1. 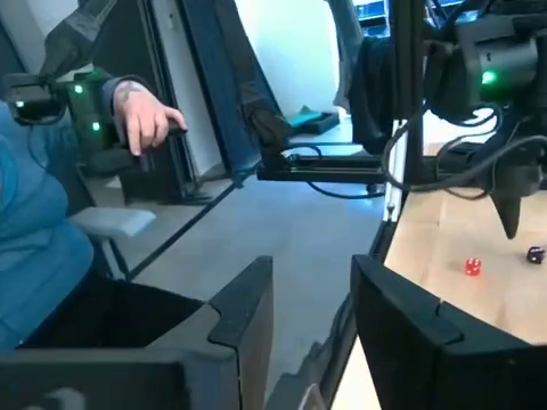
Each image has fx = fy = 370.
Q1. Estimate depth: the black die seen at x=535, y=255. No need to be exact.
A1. around 15 inches

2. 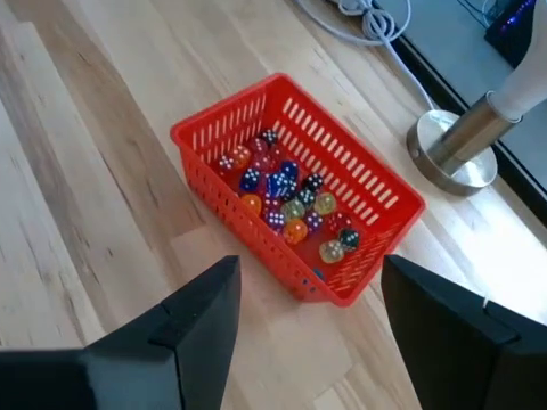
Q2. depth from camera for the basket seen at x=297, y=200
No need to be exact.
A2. around 11 inches

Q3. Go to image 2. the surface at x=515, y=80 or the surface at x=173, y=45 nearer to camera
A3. the surface at x=515, y=80

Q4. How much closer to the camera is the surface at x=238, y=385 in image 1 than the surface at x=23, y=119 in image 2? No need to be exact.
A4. 8 inches

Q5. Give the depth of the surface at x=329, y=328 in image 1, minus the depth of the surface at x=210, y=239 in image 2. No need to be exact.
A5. 3 inches

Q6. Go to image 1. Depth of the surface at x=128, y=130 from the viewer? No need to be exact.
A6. around 18 inches

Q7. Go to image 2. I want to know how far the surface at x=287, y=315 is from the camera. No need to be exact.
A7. around 10 inches

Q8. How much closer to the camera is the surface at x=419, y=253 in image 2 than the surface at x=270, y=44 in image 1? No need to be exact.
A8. 113 inches

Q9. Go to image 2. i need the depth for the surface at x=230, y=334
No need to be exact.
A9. around 4 inches

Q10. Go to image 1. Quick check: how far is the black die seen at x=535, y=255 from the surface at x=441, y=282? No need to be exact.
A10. around 4 inches

